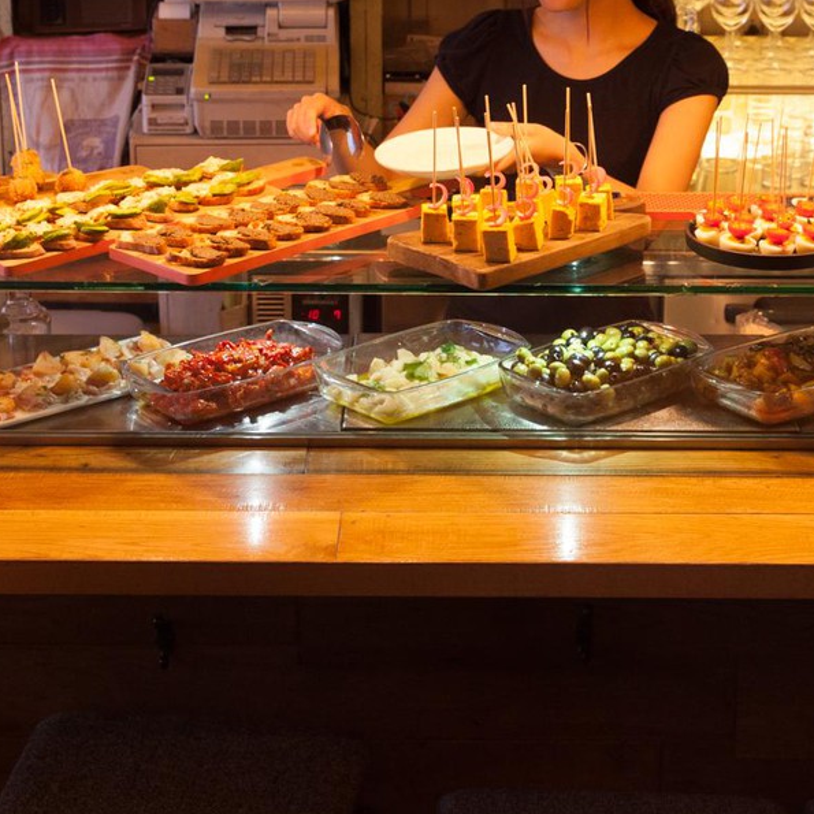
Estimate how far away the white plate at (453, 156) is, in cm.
300.4
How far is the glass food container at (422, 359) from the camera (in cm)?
275.0
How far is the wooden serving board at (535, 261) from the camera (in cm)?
270.5
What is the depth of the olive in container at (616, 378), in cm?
271.5
